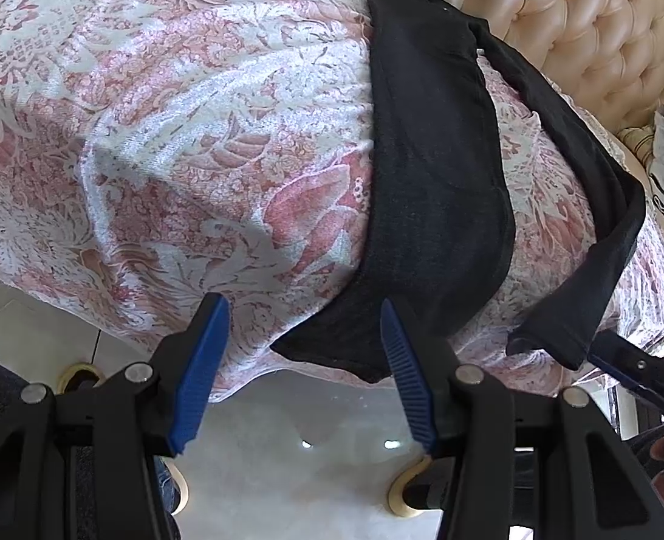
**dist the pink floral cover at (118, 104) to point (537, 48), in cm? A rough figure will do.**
Roughly 79 centimeters.

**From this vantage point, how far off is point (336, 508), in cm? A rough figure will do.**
Roughly 55 centimeters.

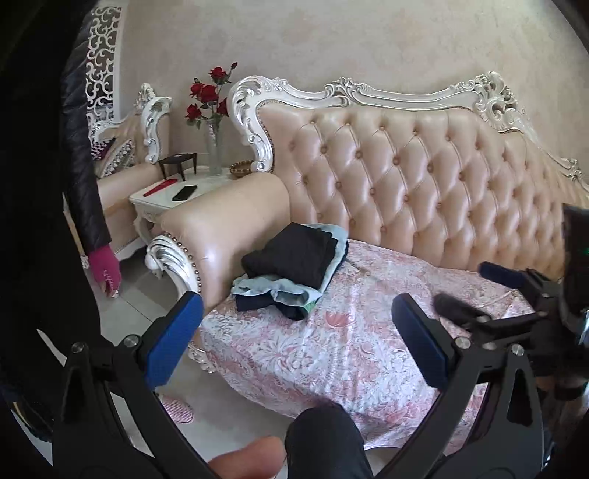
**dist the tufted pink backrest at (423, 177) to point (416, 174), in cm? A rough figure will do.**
Roughly 3 centimeters.

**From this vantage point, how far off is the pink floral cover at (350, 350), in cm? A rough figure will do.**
Roughly 41 centimeters.

